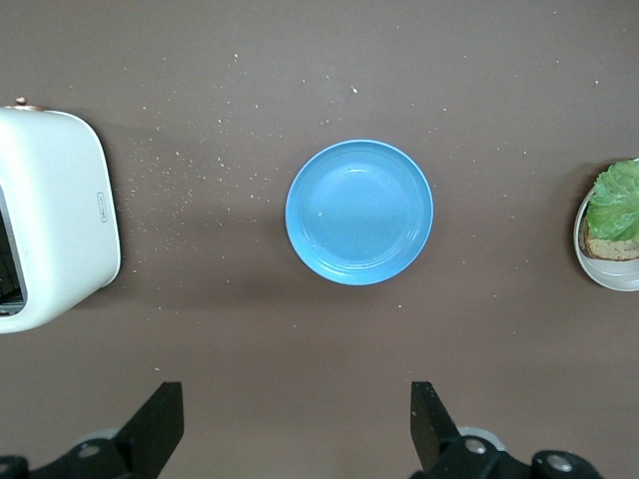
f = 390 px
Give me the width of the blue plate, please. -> Around 19.7 cm.
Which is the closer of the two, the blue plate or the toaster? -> The toaster.
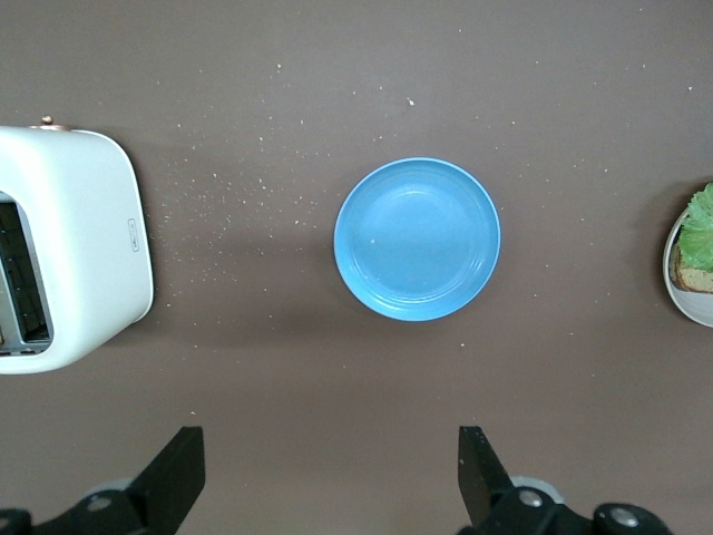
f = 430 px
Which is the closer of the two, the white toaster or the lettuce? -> The white toaster.
